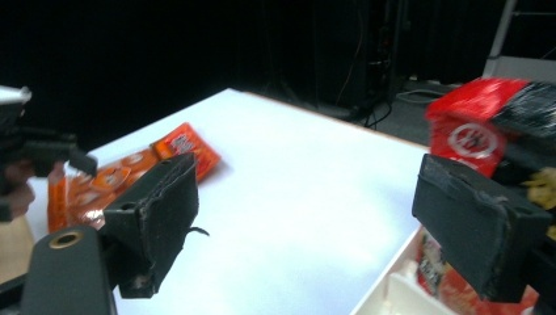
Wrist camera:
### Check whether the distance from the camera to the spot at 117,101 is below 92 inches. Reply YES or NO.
YES.

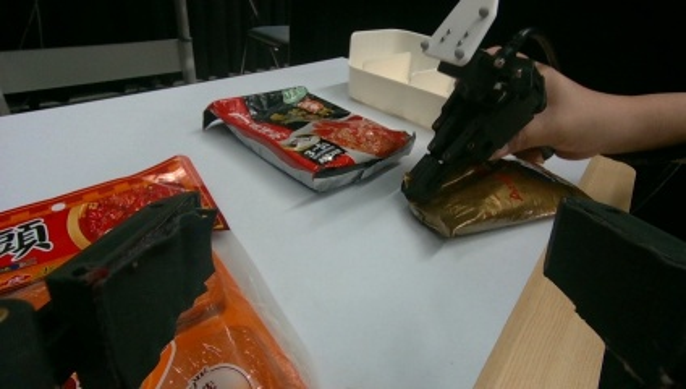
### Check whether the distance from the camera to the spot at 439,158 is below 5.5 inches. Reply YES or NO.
NO.

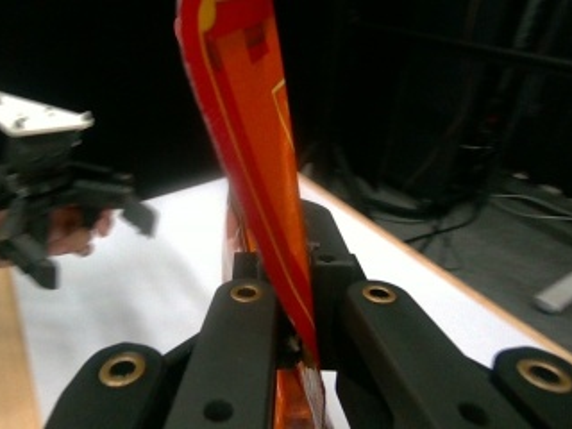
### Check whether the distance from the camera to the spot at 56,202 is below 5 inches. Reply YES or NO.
NO.

